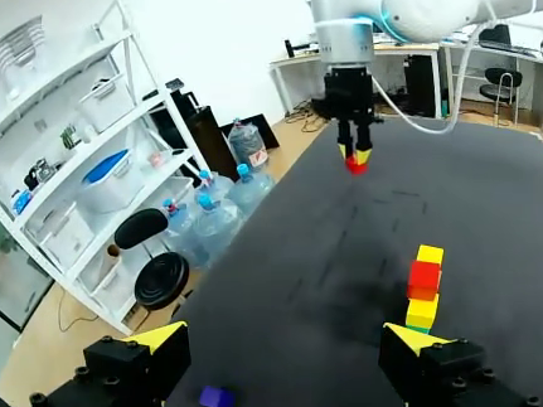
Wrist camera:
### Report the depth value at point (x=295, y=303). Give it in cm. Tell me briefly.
That's 37.9 cm.

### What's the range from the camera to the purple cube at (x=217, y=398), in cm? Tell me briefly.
Maybe 26.6 cm.

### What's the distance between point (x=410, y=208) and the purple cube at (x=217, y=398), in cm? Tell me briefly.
44.3 cm or so.

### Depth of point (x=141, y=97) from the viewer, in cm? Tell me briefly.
169.8 cm, roughly.

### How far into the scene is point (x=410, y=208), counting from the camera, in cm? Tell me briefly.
Roughly 44.2 cm from the viewpoint.

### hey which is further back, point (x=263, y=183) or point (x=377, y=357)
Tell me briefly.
Point (x=263, y=183), I'd say.

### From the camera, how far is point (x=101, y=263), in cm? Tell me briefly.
I'd estimate 138.1 cm.

